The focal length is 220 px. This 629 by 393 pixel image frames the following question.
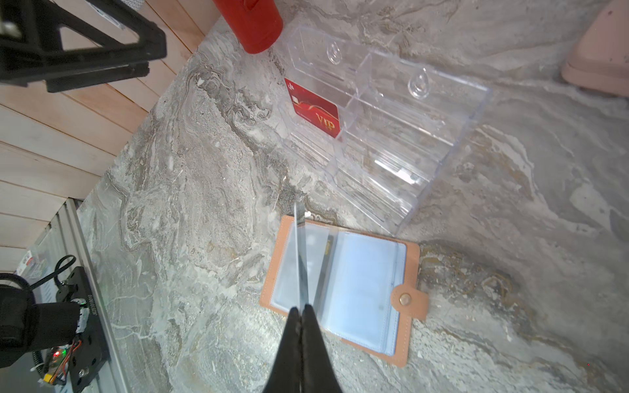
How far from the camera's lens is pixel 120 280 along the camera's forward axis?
0.379 metres

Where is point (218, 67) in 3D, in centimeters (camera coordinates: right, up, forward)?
(-17.6, 24.8, 46.3)

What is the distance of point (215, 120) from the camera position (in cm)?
41.4

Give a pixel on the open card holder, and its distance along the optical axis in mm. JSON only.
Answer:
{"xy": [413, 258], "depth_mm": 220}

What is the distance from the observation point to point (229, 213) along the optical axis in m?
0.333

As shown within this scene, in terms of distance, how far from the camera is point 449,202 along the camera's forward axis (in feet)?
0.740

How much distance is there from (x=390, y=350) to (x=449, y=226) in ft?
0.411

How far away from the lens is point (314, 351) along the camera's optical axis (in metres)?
0.068

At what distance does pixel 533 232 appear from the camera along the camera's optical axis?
0.194 metres

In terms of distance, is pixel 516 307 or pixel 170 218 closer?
pixel 516 307

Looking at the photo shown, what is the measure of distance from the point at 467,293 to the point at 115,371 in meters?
0.471

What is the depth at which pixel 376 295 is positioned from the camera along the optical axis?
0.218 m

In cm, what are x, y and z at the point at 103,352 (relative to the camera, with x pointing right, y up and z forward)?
(-30.2, -22.6, 33.4)

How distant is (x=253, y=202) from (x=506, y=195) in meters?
0.289

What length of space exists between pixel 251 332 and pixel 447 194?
266 mm

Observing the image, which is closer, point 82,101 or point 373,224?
point 373,224

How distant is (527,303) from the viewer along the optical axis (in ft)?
0.596

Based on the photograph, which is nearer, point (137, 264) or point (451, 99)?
point (451, 99)
